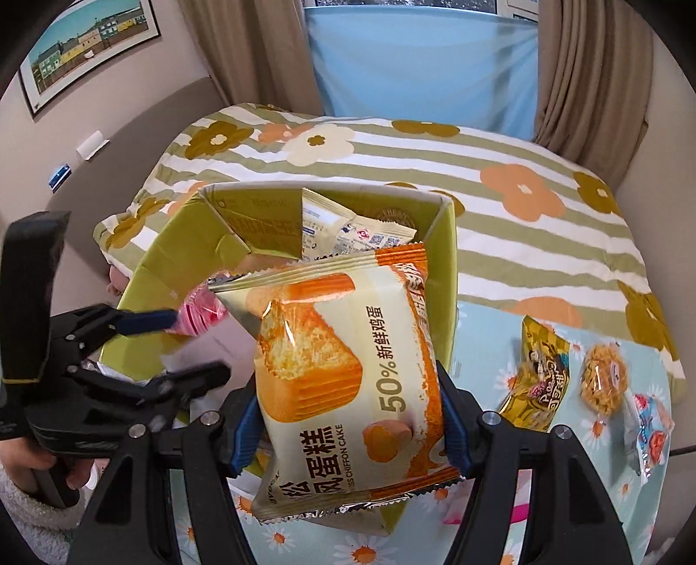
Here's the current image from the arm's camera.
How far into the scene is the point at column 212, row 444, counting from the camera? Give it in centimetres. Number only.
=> 6.3
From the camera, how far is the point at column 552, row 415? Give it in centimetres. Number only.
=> 18.7
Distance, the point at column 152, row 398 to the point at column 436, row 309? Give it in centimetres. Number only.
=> 18.0
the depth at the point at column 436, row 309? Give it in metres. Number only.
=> 0.179
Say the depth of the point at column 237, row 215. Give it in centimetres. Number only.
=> 31.1
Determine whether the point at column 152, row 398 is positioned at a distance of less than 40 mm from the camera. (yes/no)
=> no
